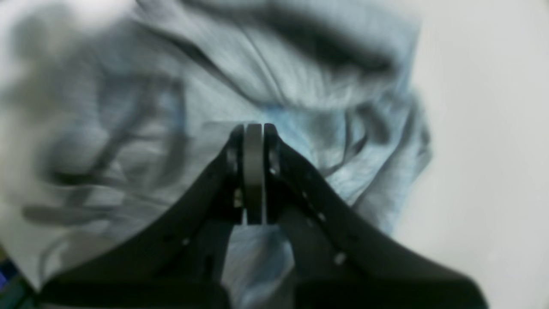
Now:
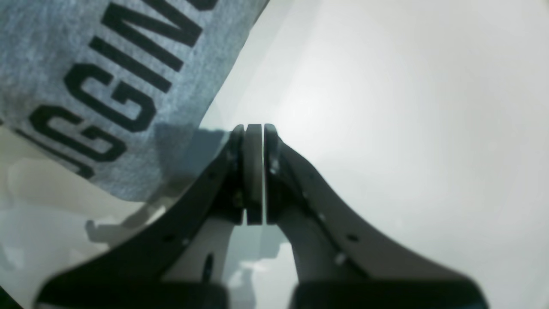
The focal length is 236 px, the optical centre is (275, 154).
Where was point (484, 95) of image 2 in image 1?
[493, 285]
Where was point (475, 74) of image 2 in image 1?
[493, 272]
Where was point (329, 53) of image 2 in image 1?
[415, 237]
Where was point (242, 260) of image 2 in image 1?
out of view
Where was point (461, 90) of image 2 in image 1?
[481, 279]
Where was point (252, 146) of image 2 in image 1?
on the gripper
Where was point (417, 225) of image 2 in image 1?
out of view
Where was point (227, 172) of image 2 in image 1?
on the gripper
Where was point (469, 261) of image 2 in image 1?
out of view
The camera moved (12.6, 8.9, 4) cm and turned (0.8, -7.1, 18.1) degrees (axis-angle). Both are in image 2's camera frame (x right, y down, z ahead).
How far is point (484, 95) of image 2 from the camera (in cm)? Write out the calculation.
In image 1: (493, 285)
Lens distortion: small
Corrected for the turn = (493, 285) rotated by (-0.8, 7.1, -18.1) degrees = (594, 218)
Parallax in y = 218 − 95 = 123 px
Pixels from centre = 218 − 154 = 64 px
Depth = (focal length × move down − pixels from centre × move ahead) ÷ parallax = (236 × 8.9 − 64 × 4) ÷ 123 = (2100.4 − 256) ÷ 123 = 1844.4 ÷ 123 = 15.0 cm
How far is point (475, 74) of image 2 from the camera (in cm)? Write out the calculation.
In image 1: (493, 272)
Lens distortion: small
Corrected for the turn = (493, 272) rotated by (-0.8, 7.1, -18.1) degrees = (588, 204)
Parallax in y = 204 − 74 = 130 px
Pixels from centre = 204 − 154 = 50 px
Depth = (focal length × move down − pixels from centre × move ahead) ÷ parallax = (236 × 8.9 − 50 × 4) ÷ 130 = (2100.4 − 200) ÷ 130 = 1900.4 ÷ 130 = 14.6 cm
